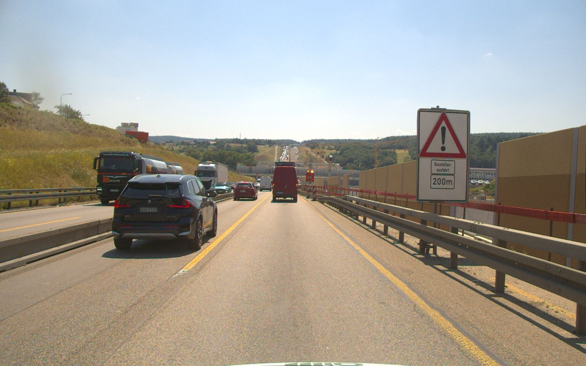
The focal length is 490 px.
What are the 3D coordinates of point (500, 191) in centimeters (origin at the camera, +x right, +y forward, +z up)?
(758, 1847, -39)

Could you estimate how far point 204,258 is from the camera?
31.9ft

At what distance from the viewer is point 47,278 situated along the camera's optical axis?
7.55 metres

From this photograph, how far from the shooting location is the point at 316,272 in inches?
331

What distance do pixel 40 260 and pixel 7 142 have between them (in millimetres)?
50315

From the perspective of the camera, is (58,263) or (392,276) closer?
(392,276)

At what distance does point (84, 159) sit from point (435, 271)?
1853 inches

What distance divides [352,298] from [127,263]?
4.57 meters

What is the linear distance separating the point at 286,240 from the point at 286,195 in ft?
80.7

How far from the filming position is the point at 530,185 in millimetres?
16202

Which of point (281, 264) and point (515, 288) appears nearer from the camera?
point (515, 288)

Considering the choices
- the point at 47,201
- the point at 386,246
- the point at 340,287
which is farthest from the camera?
the point at 47,201

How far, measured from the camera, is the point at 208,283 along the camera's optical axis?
7437mm

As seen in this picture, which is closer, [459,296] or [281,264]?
[459,296]

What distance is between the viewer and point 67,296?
6.40 meters

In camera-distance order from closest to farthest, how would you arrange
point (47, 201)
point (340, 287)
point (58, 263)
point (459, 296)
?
point (459, 296), point (340, 287), point (58, 263), point (47, 201)

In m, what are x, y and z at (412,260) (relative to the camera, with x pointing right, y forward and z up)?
(2.31, 9.96, -1.55)

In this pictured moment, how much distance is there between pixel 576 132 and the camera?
45.0 ft

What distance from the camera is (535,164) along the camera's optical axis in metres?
15.9

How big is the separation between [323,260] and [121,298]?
439cm

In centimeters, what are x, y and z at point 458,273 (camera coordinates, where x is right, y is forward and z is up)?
(281, 862, -155)

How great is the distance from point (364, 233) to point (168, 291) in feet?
29.6

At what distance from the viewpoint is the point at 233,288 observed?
7049 millimetres
